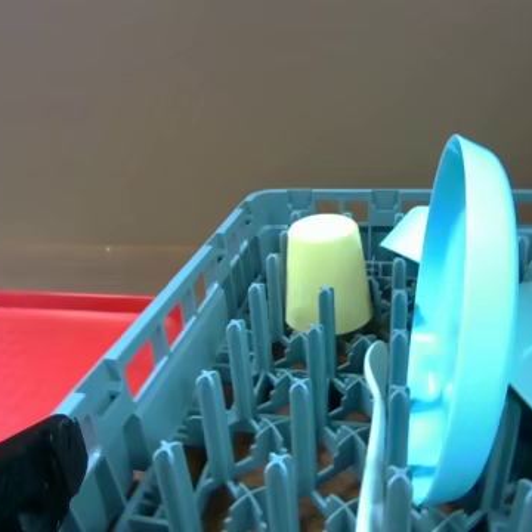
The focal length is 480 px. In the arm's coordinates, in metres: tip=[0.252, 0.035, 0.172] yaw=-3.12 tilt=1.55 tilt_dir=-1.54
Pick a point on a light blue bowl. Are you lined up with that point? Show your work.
Light blue bowl: at (482, 311)
Where the gripper would land if it went straight down: below the image
Error right in the image: about 0.061 m
Error up in the image: about 0.075 m
Image right, in the arm's axes = (cos(yaw), sin(yaw)) = (cos(-3.12), sin(-3.12)) = (-1.000, -0.022)
Image up, in the arm's axes = (-sin(yaw), cos(yaw)) = (0.022, -1.000)
Move = error right * image right + error up * image up = 0.061 * (-1.000, -0.022) + 0.075 * (0.022, -1.000) = (-0.059, -0.076) m
New position = tip + move = (0.252, 0.035) + (-0.059, -0.076) = (0.193, -0.041) m
Length of the move = sqrt((-0.059)^2 + (-0.076)^2) = 0.096 m
Lined up (within 0.02 m)? 0.096 >= 0.02, so no
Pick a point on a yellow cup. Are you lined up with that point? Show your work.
Yellow cup: at (325, 244)
Where the gripper would land if it went straight down: below the image
Error right in the image: about 0.010 m
Error up in the image: about 0.273 m
Image right, in the arm's axes = (cos(yaw), sin(yaw)) = (cos(-3.12), sin(-3.12)) = (-1.000, -0.022)
Image up, in the arm's axes = (-sin(yaw), cos(yaw)) = (0.022, -1.000)
Move = error right * image right + error up * image up = 0.010 * (-1.000, -0.022) + 0.273 * (0.022, -1.000) = (-0.004, -0.273) m
New position = tip + move = (0.252, 0.035) + (-0.004, -0.273) = (0.248, -0.238) m
Length of the move = sqrt((-0.004)^2 + (-0.273)^2) = 0.273 m
Lined up (within 0.02 m)? 0.273 >= 0.02, so no
